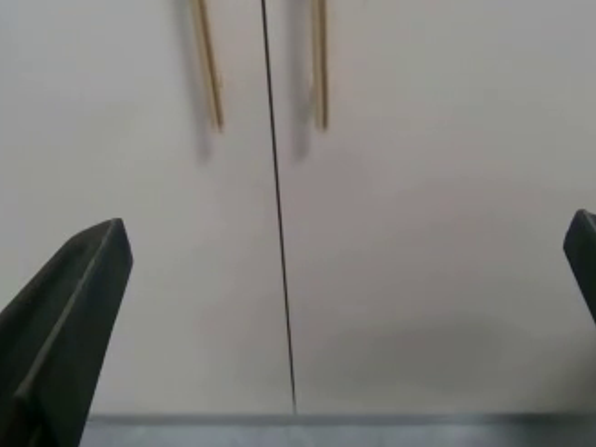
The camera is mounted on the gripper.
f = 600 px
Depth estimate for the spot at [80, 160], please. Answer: Approximately 50.7 cm.
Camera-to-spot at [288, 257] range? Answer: Close to 59.4 cm.
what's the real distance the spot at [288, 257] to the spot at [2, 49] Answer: The distance is about 30.2 cm.
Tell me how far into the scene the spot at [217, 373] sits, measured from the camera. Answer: The depth is 72.8 cm.
